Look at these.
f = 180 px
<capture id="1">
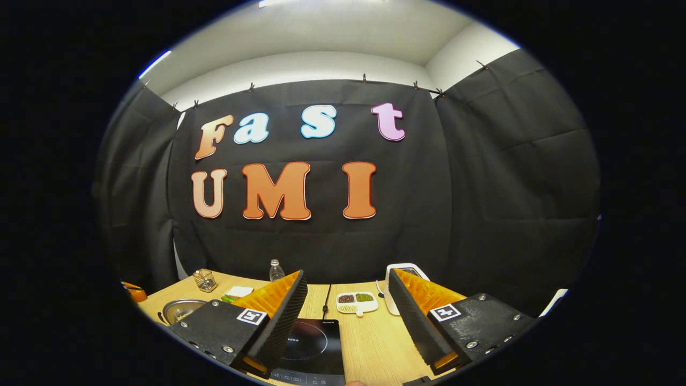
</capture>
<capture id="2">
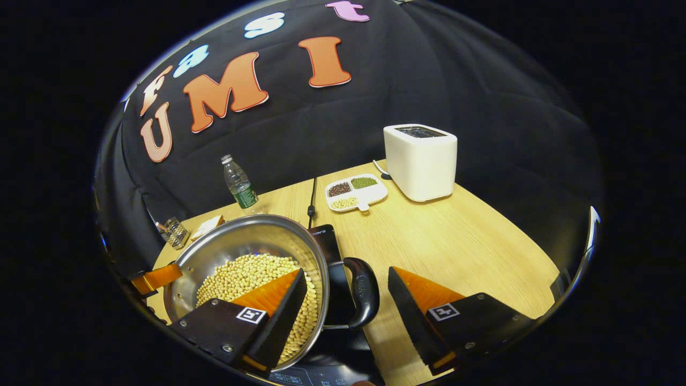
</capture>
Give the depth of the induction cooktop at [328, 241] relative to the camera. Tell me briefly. About 27.0 centimeters.
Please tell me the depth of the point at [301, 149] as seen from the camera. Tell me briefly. Looks like 61.1 centimeters.
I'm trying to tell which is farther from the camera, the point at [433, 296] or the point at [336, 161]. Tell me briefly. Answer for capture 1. I think the point at [336, 161].
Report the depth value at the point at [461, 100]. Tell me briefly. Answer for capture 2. 52.5 centimeters or so.
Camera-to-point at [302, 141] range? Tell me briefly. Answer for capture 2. Looks like 59.5 centimeters.
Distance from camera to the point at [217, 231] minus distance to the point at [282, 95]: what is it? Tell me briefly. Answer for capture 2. Around -22.4 centimeters, I think.
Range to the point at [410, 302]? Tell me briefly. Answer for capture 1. I'd estimate 8.3 centimeters.
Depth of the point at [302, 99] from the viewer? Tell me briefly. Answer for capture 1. The depth is 81.9 centimeters.
